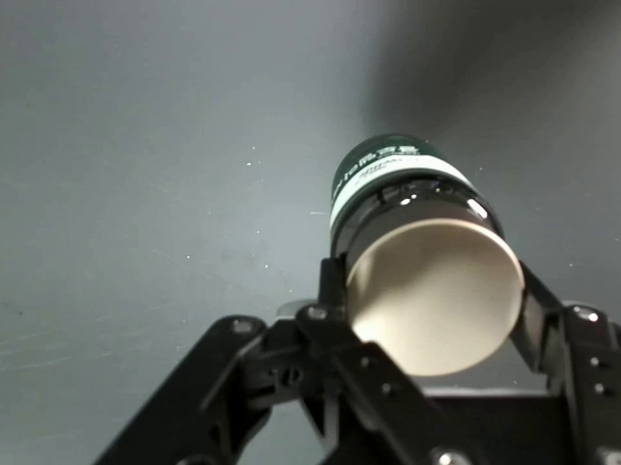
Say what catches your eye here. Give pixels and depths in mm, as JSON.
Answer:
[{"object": "bottle", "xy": [400, 170], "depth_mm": 180}]

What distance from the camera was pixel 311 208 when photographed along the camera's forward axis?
0.375 metres

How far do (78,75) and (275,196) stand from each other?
0.551 feet

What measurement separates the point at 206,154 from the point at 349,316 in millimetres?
251

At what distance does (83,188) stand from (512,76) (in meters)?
0.337

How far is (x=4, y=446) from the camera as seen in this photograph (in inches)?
19.34

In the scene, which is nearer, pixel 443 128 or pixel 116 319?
pixel 443 128

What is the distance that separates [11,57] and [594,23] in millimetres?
412

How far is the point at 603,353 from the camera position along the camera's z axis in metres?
0.095

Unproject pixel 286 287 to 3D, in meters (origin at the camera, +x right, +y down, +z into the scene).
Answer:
(-0.019, 0.046, 0.399)

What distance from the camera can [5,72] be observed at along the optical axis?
0.365 meters

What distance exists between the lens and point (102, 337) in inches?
17.13

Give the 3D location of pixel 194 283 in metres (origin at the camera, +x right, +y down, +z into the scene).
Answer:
(-0.098, 0.044, 0.408)

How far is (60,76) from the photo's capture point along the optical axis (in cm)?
36.1

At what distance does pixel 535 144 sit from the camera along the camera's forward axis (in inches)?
13.37

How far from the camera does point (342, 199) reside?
0.653 feet

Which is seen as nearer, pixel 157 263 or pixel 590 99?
pixel 590 99

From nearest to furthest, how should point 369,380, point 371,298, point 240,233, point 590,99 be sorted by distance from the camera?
1. point 369,380
2. point 371,298
3. point 590,99
4. point 240,233
